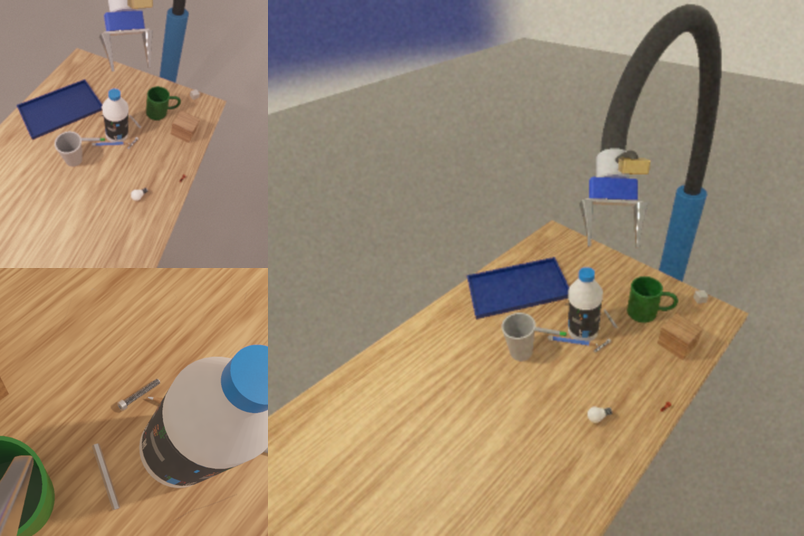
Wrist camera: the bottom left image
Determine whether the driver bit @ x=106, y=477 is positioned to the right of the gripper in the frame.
Nope.

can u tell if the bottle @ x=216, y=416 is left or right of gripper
Right.

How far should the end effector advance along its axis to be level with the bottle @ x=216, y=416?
5.8 centimeters.

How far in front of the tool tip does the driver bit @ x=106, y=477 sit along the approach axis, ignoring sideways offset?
13.1 centimeters.

